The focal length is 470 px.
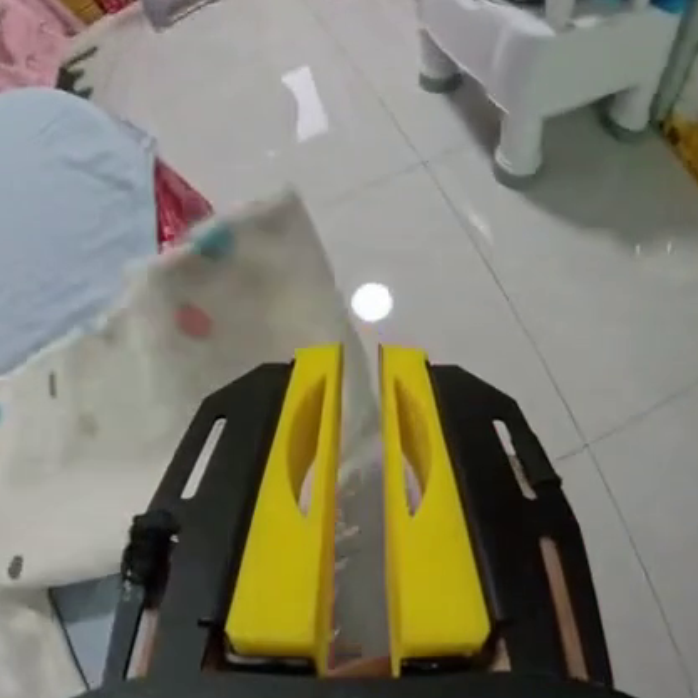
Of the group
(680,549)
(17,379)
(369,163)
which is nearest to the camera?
(17,379)

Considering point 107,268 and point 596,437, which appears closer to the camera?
point 107,268

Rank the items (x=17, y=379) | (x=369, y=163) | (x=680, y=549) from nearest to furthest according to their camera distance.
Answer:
(x=17, y=379)
(x=680, y=549)
(x=369, y=163)

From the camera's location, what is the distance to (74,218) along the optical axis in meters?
0.416

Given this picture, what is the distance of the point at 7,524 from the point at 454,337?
41.40 inches

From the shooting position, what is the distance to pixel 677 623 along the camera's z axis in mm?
859

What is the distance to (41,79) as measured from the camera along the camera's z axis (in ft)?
4.936

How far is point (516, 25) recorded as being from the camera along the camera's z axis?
0.826 m

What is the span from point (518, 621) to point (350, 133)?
1596 millimetres

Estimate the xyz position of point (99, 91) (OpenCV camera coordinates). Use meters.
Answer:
(-1.180, -1.228, 1.864)

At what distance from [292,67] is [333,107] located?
31.3 centimetres

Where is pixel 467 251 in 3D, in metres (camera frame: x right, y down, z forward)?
(0.327, -0.270, 1.258)

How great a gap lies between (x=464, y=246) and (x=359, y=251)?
11.72 inches

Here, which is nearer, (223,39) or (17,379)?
(17,379)

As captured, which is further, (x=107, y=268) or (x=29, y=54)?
(x=29, y=54)

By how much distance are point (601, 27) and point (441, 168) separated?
0.640 metres

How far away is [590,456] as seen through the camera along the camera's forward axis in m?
1.030

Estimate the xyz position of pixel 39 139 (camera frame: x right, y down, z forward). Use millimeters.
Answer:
(-391, -268, 488)

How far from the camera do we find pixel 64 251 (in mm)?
405

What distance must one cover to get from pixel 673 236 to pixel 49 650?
1567 millimetres

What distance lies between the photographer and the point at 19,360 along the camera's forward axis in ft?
1.231

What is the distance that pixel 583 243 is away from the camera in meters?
1.196

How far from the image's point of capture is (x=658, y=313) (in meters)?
1.093
